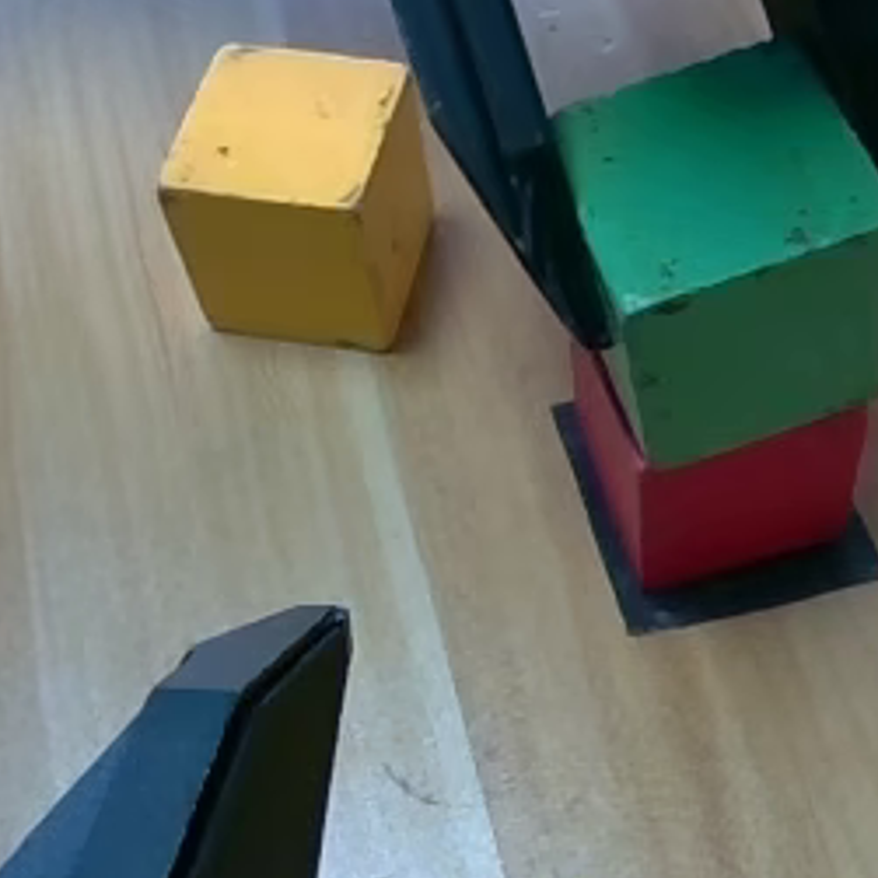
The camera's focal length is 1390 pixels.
**Question:** Not the length, the width: how wide is the yellow block at pixel (299,201)? Write numbers in words.
**Answer:** five centimetres

**Question:** Can you see whether the red block at pixel (771,498) or the green block at pixel (739,218) is farther from the camera?
**Answer:** the red block

